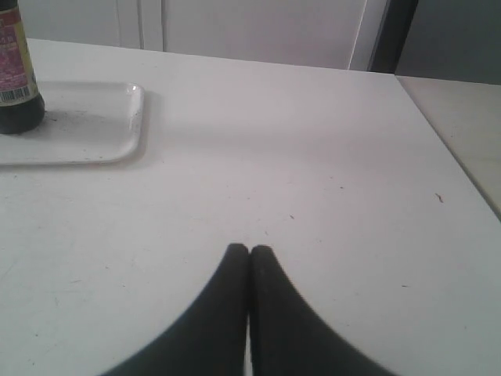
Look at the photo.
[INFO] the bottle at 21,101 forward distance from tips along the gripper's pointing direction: 0.316 meters
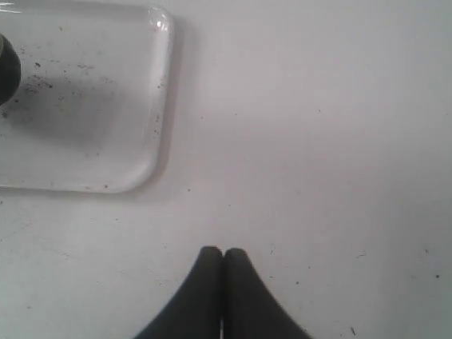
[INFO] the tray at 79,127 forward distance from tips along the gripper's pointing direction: 0.218 meters
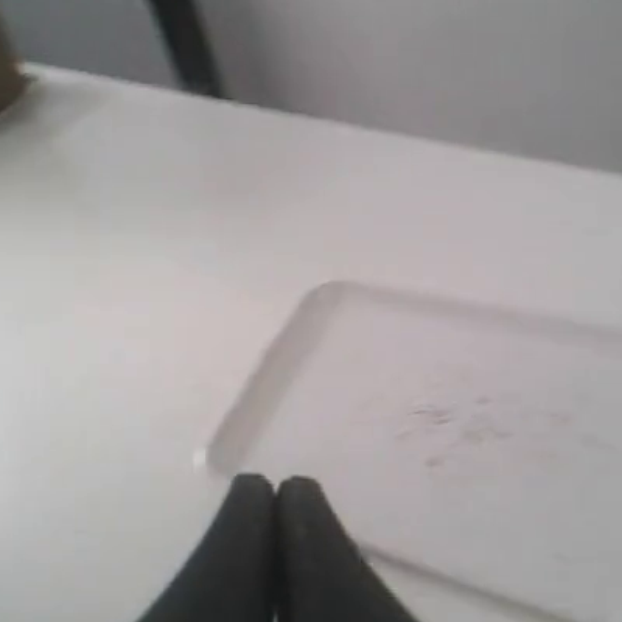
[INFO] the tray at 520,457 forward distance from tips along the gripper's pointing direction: 0.273 meters
